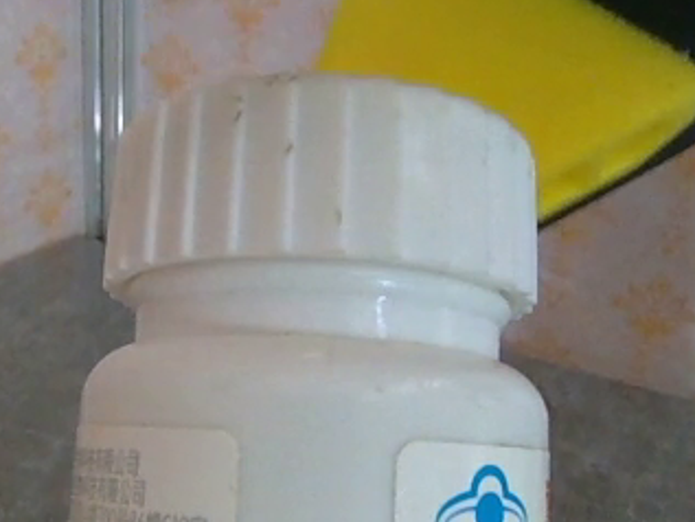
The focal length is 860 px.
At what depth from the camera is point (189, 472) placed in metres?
0.061

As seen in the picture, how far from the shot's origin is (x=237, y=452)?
0.197ft

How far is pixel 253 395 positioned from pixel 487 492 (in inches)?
0.75

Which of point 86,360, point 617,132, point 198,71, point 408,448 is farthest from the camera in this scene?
point 198,71

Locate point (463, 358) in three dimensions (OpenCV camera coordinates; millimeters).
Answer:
(9, 8, 69)

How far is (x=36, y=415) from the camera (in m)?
0.488

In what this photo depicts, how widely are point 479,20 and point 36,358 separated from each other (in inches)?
19.31

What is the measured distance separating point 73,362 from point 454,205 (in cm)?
52.2

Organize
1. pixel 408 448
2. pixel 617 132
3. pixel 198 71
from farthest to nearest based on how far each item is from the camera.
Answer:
1. pixel 198 71
2. pixel 617 132
3. pixel 408 448

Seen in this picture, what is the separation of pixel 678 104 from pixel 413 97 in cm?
6.4

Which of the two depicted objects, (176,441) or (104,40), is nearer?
(176,441)

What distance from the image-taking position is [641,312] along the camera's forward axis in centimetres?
65.6

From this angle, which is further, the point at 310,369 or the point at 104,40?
the point at 104,40

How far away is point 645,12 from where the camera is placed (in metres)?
0.124

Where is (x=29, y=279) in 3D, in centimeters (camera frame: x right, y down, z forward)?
(-25.4, 1.5, 67.3)

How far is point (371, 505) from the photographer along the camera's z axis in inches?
2.35

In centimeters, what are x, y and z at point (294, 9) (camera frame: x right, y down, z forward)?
(-4.3, -19.8, 69.0)

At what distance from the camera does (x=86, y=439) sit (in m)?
0.069

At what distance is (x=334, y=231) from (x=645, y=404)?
567mm

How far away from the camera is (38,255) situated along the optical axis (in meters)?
0.721

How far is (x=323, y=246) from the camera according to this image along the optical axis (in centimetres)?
6.4

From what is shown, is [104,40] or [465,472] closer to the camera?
[465,472]
